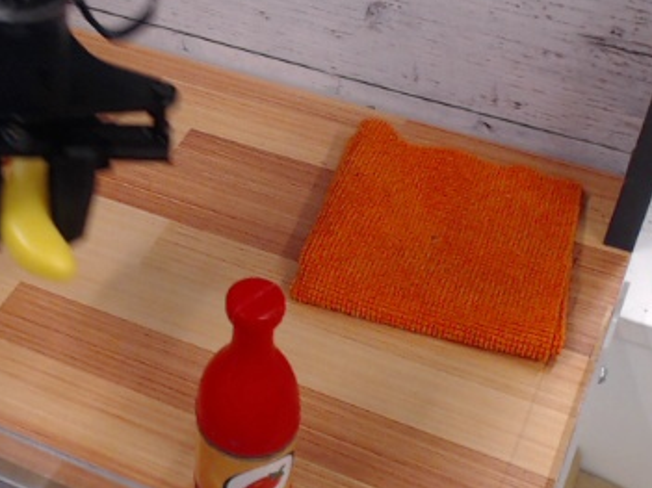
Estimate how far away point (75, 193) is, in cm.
39.6
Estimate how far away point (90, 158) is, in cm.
38.3
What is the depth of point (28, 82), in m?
0.361
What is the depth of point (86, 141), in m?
0.382
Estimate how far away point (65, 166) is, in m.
0.386
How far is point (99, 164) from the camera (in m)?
0.387
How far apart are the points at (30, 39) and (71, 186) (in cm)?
6.2
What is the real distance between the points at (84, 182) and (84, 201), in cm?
1.0
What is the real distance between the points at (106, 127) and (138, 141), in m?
0.012
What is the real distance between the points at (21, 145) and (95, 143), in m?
0.028
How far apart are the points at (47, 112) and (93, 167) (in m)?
0.027
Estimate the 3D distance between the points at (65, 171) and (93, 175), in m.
0.010
